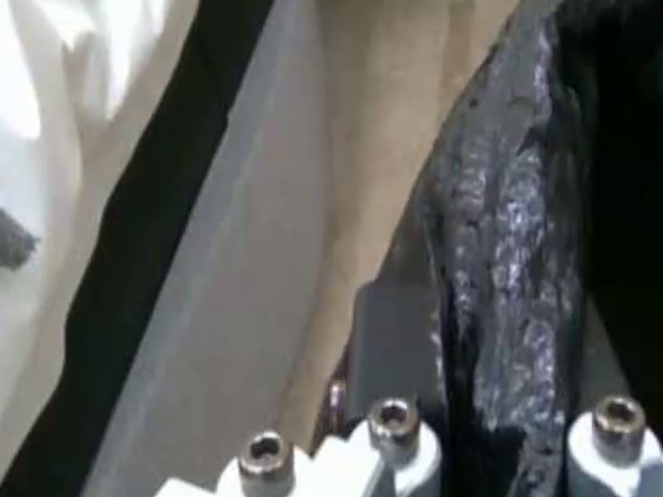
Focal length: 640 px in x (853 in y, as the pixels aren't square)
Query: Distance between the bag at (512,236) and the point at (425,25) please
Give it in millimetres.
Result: Roughly 1012 millimetres.
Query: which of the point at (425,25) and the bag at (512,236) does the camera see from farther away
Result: The point at (425,25).
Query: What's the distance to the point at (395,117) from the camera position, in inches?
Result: Roughly 36.8 inches.
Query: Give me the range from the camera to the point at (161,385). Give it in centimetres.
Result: Roughly 49.9 centimetres.
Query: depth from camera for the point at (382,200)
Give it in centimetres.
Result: Roughly 83.3 centimetres.
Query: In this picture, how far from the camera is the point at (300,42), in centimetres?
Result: Roughly 84.7 centimetres.
